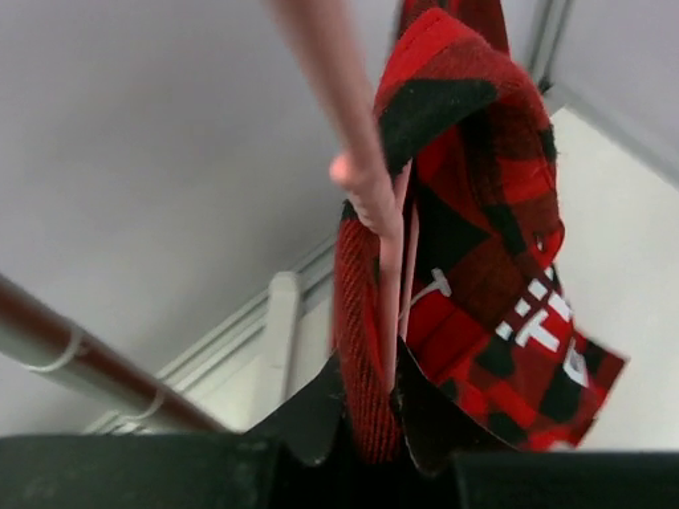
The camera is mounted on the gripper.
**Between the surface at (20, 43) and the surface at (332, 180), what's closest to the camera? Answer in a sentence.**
Looking at the surface at (20, 43) and the surface at (332, 180), the camera sits closer to the surface at (20, 43).

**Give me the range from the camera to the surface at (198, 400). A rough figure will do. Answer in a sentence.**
The surface at (198, 400) has a depth from the camera of 51 cm.

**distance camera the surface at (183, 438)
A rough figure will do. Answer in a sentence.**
From the viewpoint of this photo, the surface at (183, 438) is 3 cm away.

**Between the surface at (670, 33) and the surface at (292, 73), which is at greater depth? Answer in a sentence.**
Between the surface at (670, 33) and the surface at (292, 73), the one lying at greater depth is the surface at (670, 33).

